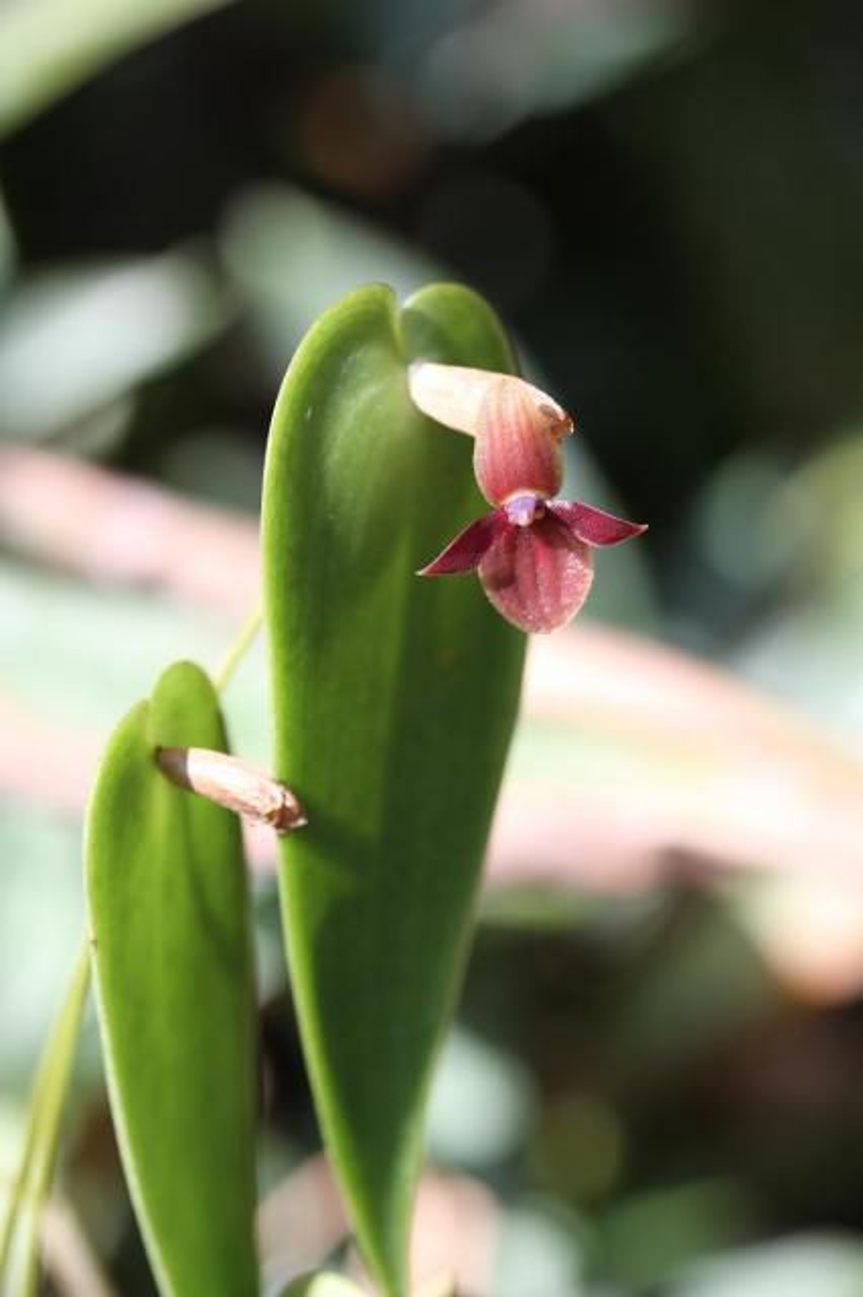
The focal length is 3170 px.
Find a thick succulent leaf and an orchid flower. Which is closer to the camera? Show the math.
Thick succulent leaf: at (179, 998), depth: about 25.5 cm
Orchid flower: at (519, 497), depth: about 22.4 cm
Comparison: 22.4 < 25.5
Closer to the camera: orchid flower
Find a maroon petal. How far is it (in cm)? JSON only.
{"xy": [537, 574], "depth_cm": 22.8}
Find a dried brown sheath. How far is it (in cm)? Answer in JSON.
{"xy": [233, 787], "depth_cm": 24.1}
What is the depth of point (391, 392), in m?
0.242
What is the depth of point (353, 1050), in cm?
26.3
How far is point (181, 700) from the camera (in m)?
0.248
